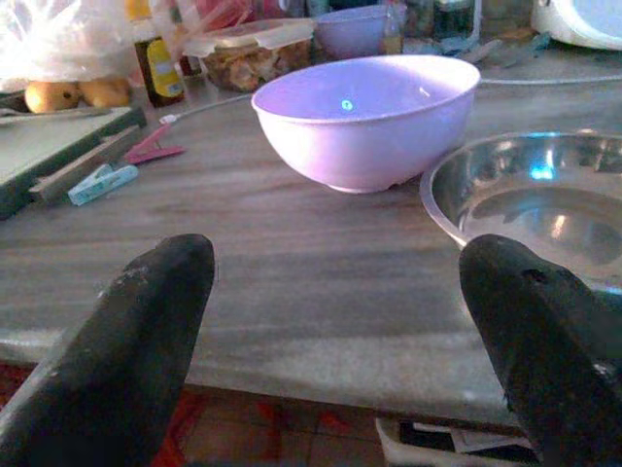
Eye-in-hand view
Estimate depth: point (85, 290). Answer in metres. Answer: That's 0.214 metres.
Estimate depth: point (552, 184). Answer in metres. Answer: That's 0.216 metres.
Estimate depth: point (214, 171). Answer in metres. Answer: That's 0.315 metres.
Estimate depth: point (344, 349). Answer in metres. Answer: That's 0.159 metres.
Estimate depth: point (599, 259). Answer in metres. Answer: That's 0.176 metres.
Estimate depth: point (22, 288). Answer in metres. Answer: That's 0.224 metres.
